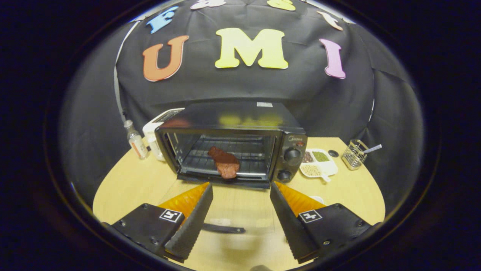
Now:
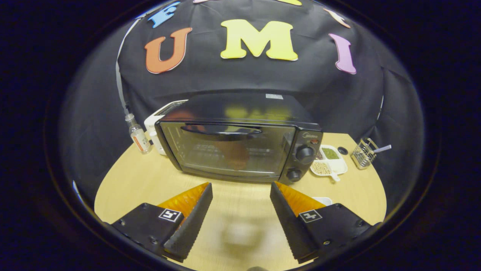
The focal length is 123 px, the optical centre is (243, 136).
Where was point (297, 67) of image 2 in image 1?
[287, 74]
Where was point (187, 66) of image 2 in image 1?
[183, 74]
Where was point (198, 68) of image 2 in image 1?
[193, 77]
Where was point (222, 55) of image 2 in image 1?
[216, 64]
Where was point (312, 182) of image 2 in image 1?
[303, 184]
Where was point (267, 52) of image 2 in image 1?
[259, 61]
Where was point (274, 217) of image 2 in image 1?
[270, 219]
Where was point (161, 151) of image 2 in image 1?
[158, 157]
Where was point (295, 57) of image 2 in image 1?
[285, 66]
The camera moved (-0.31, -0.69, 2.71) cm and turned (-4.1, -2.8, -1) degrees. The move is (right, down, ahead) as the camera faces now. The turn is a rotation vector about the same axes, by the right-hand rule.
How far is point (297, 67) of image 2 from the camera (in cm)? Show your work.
Match in image 1: (287, 74)
Lens distortion: too large to triangulate
Depth ≈ 44.6 cm
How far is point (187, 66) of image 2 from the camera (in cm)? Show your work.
Match in image 1: (183, 74)
Lens distortion: too large to triangulate
Depth ≈ 45.7 cm
